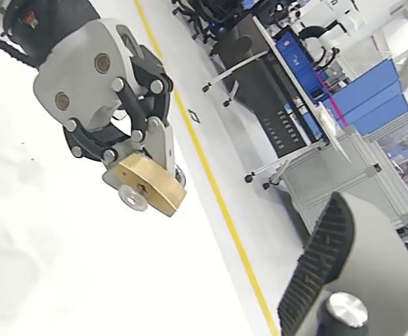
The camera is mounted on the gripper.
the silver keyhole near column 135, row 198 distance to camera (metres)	0.232
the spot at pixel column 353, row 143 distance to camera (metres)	3.377
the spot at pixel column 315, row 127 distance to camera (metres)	3.248
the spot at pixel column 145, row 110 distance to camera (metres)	0.237
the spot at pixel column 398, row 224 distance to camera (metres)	3.073
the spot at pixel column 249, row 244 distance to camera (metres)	2.471
